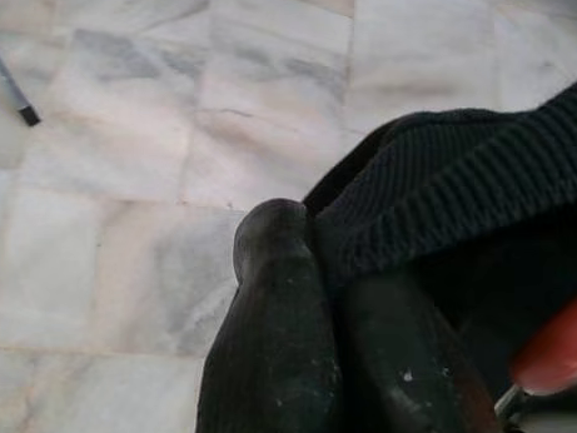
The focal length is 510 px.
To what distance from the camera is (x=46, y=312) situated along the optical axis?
737mm

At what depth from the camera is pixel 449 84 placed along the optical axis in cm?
103.9

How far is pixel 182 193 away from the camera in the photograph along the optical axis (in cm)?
84.8

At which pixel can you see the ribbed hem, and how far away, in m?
[500,175], 0.063 m

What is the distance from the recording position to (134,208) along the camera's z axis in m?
0.82

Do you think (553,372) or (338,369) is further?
(553,372)

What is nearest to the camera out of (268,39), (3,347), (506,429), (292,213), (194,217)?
(292,213)

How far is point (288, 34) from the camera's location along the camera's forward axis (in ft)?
3.39

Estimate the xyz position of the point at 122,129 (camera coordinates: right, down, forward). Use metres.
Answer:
(-0.293, -0.154, 0.882)

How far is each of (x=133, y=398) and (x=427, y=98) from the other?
2.510ft

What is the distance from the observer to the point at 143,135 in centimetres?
88.2

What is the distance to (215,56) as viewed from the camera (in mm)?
980

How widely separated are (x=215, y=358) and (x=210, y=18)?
105.7 cm

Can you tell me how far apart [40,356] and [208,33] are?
666 mm

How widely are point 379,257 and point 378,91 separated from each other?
988 mm

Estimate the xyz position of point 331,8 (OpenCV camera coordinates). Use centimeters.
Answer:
(9.2, -45.2, 108.5)

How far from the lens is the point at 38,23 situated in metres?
0.95

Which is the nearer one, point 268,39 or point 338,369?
point 338,369
